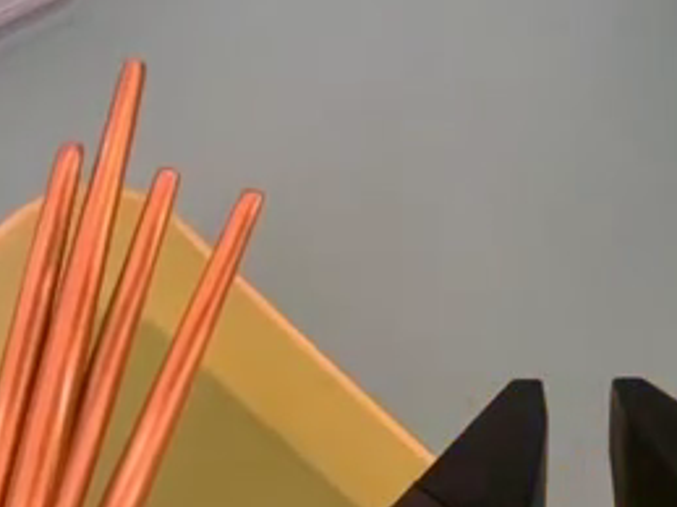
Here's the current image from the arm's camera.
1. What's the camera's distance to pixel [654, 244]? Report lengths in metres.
0.271 m
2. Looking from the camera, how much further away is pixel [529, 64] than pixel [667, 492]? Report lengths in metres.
0.203 m
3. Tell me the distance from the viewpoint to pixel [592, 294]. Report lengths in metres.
0.262 m
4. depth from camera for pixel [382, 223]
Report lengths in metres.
0.253 m
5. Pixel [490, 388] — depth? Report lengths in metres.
0.247 m
